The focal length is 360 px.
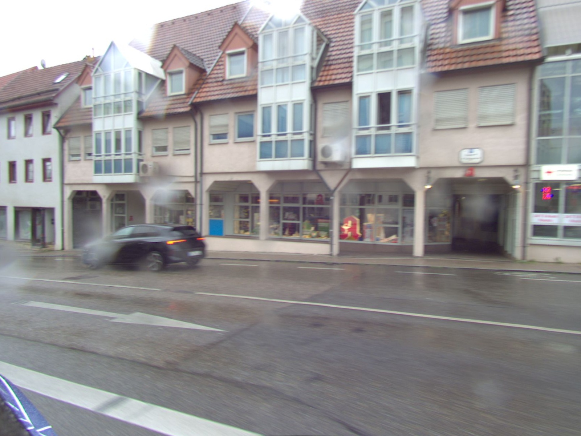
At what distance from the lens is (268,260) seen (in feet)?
44.0

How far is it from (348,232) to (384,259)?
3.98 m

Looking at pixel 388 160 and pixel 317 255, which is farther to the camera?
pixel 317 255

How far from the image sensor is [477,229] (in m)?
24.9

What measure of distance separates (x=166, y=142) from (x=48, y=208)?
10.0 meters

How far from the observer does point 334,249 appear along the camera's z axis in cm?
1429

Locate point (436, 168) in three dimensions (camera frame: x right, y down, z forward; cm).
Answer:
(512, -169, 1255)

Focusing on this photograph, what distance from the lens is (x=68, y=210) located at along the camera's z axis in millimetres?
21560

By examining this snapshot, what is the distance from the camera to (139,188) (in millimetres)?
18835

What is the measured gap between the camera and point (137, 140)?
59.7 feet

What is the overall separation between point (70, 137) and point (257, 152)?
1288 cm

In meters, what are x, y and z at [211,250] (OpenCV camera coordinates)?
(-2.32, 0.94, 10.85)

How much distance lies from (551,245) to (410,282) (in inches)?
179

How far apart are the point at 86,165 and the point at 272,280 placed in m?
12.9

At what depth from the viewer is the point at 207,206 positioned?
17.2 metres

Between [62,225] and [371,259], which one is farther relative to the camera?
[62,225]

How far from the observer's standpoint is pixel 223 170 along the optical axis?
16.4m

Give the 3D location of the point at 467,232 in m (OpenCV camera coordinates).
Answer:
(12.82, 1.04, 25.78)

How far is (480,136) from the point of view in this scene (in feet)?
38.7

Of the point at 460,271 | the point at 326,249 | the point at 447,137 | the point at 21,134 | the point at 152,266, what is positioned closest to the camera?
the point at 460,271

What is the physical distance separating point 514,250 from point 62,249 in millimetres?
22787

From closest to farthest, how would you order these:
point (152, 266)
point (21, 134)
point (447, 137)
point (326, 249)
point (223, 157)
1. point (152, 266)
2. point (447, 137)
3. point (326, 249)
4. point (223, 157)
5. point (21, 134)

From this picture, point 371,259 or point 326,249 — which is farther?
point 326,249
